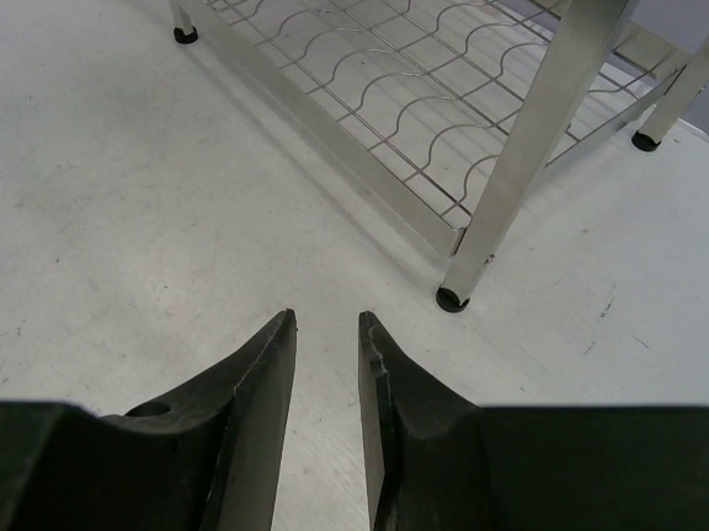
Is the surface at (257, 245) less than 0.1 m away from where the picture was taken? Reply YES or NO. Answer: NO.
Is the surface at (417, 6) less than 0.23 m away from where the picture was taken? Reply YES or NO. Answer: NO.
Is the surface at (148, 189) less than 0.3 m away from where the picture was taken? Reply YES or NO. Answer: NO.
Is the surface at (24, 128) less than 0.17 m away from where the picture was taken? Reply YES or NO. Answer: NO.
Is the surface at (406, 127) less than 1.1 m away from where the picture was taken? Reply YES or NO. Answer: YES.
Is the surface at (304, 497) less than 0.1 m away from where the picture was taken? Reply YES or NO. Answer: NO.
